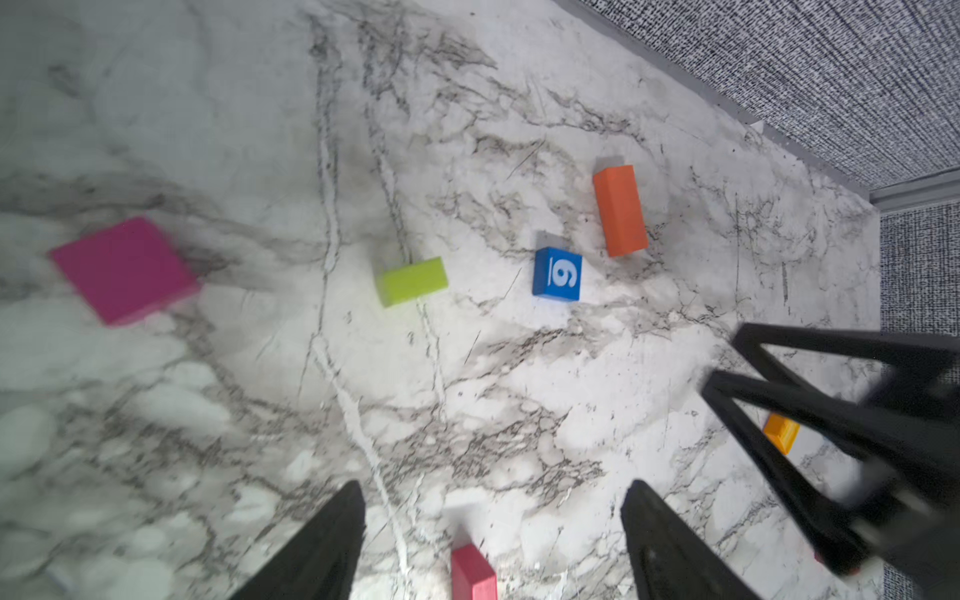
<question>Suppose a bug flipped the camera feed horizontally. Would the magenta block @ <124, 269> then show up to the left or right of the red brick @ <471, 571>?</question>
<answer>Right.</answer>
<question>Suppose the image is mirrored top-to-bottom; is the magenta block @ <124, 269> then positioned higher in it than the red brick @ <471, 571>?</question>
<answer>No.</answer>
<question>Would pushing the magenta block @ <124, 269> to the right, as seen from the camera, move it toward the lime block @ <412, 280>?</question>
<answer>Yes.</answer>
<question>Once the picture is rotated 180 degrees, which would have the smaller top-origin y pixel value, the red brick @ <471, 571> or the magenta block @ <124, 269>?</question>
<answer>The red brick.</answer>
